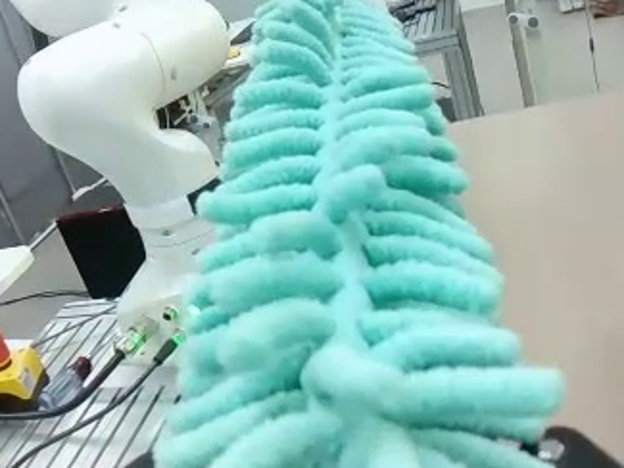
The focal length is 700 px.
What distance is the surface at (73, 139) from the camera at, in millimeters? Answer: Approximately 645 mm
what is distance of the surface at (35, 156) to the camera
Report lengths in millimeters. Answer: Approximately 4433 mm
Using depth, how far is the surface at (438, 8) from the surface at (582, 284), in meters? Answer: Approximately 1.964 m
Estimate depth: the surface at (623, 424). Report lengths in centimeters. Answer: Approximately 35.6 cm
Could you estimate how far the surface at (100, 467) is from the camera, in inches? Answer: Approximately 26.9 in
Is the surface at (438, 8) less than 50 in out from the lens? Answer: Nope
